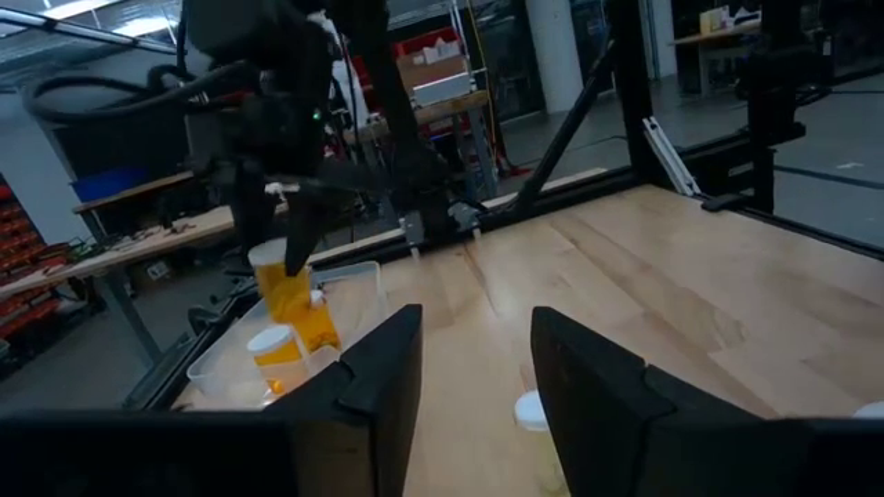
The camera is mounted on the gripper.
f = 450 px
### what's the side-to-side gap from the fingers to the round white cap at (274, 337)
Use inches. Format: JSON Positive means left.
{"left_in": 7.1}

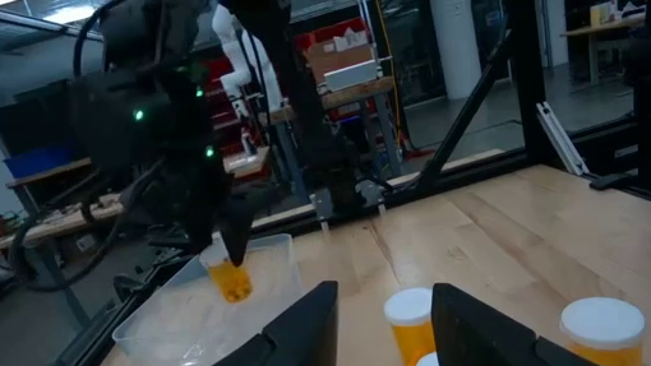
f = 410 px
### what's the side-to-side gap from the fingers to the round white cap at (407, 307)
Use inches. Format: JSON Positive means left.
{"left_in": -1.2}

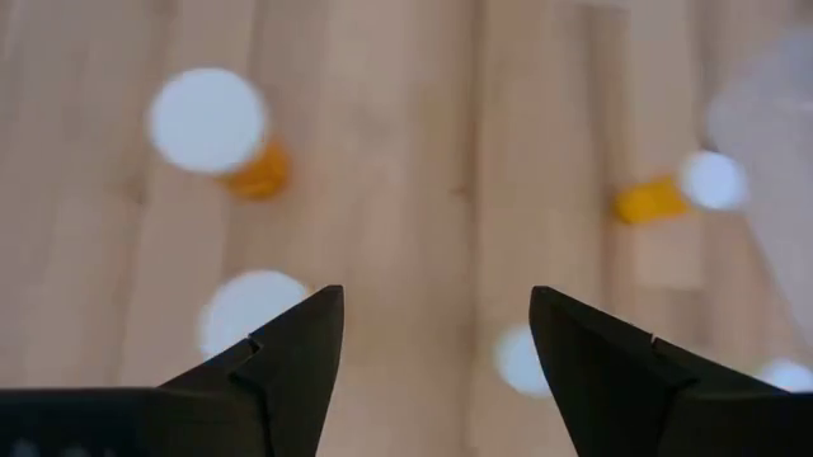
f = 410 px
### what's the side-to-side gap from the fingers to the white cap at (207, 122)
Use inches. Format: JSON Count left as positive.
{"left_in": 3.5}

